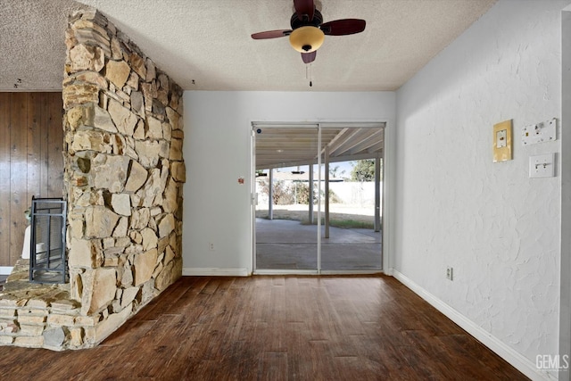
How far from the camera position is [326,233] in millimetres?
5449

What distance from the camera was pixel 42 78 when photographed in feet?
10.6

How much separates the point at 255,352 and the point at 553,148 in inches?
93.5

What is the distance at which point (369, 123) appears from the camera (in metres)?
3.74

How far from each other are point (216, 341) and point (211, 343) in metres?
0.04

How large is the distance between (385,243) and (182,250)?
9.49 ft

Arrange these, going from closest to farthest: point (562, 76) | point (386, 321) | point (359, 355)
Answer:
point (562, 76), point (359, 355), point (386, 321)

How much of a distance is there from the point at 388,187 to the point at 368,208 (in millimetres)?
858

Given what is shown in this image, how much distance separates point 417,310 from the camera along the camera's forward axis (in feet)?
8.54

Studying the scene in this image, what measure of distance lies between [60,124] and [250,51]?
2.98 meters

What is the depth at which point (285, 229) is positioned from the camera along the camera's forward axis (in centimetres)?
710

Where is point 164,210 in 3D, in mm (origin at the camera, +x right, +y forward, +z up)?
(-1459, 3119, -237)

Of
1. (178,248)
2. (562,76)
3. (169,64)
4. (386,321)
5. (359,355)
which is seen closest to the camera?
(562,76)

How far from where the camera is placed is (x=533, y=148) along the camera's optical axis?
5.46ft

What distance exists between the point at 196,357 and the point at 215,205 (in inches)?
82.1

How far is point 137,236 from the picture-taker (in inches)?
100

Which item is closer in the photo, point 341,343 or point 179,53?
point 341,343

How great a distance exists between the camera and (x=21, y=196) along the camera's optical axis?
3.65 metres

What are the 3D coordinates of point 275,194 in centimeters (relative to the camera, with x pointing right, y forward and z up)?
(-20, 497, -9)

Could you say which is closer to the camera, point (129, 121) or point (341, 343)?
point (341, 343)

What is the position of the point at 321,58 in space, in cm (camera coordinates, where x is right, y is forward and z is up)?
(38, 275, 140)

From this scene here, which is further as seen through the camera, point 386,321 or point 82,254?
point 386,321

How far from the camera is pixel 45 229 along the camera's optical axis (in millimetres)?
2695
